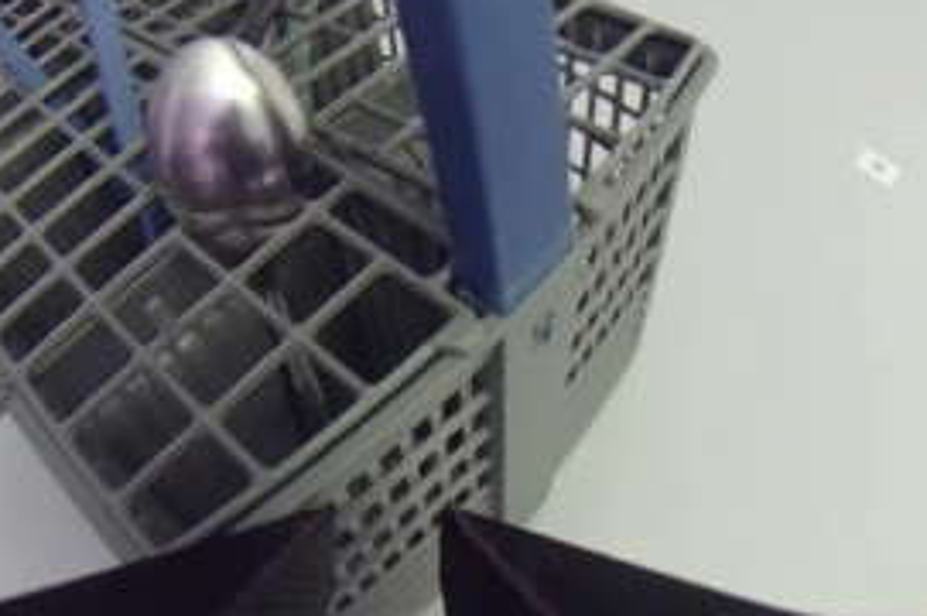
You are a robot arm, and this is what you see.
How wide is the spoon from the gripper's point of view, in inches? Format: JSON
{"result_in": 1.1}
